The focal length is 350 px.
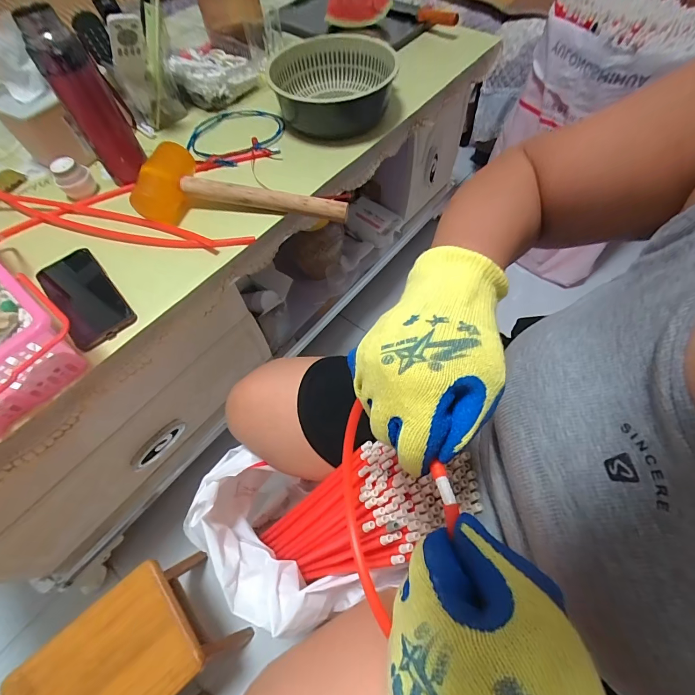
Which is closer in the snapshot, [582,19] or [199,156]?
[199,156]

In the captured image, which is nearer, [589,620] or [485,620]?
[485,620]

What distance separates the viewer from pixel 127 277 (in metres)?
0.498

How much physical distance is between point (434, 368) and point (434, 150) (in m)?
0.860

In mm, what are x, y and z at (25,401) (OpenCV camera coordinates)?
(-360, 60, 394)

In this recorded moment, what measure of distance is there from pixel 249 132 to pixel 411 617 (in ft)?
2.561

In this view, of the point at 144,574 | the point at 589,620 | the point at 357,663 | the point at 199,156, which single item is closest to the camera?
the point at 589,620

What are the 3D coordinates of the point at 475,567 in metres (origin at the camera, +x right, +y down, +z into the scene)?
(0.064, 0.109, 0.176)

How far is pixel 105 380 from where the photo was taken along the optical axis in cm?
45.9

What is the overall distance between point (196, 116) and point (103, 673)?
0.928 meters

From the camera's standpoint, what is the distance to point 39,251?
529mm

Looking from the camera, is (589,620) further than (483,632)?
Yes

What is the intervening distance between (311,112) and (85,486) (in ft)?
2.411

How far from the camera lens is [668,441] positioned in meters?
0.190

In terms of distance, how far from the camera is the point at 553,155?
0.288 metres

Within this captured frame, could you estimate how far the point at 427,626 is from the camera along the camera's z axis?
15.3 centimetres

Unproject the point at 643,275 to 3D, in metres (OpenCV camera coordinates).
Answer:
(0.190, -0.046, 0.227)

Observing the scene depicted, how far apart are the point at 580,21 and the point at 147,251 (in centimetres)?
103.0

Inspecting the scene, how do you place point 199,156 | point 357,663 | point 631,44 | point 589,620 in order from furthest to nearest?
point 631,44, point 199,156, point 357,663, point 589,620

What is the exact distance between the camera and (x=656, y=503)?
0.193 metres

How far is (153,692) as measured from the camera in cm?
48.0

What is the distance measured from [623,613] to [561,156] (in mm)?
313

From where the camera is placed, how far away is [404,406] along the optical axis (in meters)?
0.202
